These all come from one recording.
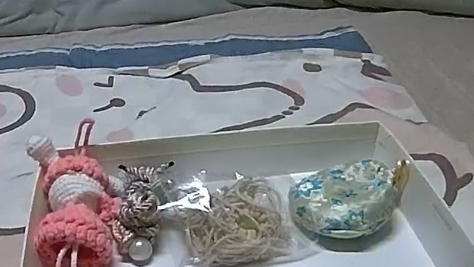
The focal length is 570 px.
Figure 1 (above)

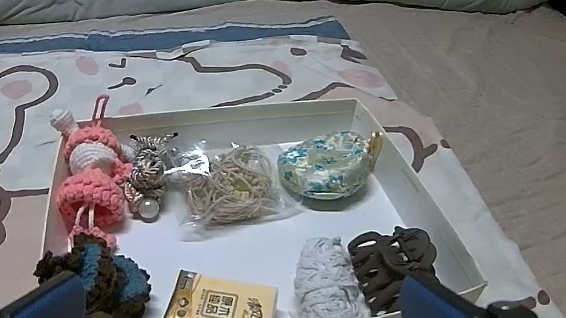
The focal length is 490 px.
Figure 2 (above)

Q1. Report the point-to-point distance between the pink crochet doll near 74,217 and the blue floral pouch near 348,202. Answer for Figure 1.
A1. 21.2 centimeters

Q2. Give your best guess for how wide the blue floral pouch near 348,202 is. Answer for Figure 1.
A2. 9.5 centimeters

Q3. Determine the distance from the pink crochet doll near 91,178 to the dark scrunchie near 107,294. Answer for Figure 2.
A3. 12.7 centimeters

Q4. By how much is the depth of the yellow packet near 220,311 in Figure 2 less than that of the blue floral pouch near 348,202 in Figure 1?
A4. 12.4 centimeters

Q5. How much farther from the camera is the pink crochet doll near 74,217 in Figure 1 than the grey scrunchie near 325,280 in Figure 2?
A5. 6.7 centimeters

